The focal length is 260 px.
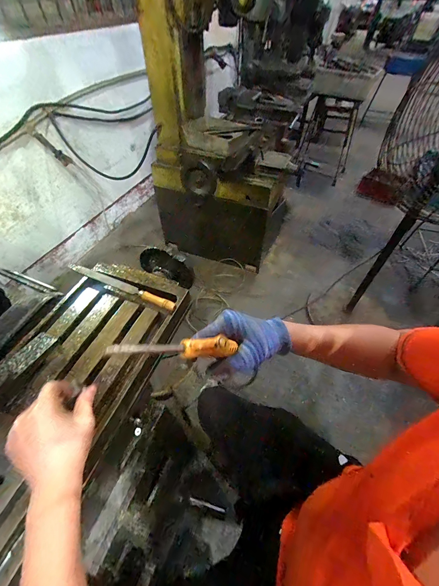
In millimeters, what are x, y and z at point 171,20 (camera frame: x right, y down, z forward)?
(-191, -1093, 1051)

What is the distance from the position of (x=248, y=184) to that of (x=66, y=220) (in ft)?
3.941

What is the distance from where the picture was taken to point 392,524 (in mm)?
212

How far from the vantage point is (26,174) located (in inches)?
54.77

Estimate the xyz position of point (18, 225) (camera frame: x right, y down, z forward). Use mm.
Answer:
(-1116, -372, 1451)

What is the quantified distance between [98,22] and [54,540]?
2.240m

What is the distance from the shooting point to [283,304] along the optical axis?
197.1cm

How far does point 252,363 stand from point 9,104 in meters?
1.772

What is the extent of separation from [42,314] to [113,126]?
5.513 feet

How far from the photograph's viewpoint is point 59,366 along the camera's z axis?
1.486 ft

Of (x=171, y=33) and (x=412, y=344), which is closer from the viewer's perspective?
(x=412, y=344)

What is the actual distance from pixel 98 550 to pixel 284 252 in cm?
178.2

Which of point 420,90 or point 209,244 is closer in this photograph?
point 420,90

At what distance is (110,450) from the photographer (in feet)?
1.630

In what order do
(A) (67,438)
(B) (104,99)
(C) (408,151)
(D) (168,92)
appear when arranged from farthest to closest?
(B) (104,99) > (D) (168,92) > (C) (408,151) > (A) (67,438)

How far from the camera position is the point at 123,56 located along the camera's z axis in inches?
58.40

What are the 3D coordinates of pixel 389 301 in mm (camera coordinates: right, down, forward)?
(1184, 62, 1826)

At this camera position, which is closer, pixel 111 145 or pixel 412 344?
pixel 412 344

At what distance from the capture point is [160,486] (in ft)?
1.681

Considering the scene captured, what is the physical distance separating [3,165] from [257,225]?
1.361 m

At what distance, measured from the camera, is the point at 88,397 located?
32.9cm

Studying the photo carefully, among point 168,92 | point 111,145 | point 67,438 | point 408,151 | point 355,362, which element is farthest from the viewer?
point 111,145

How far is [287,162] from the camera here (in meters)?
1.463
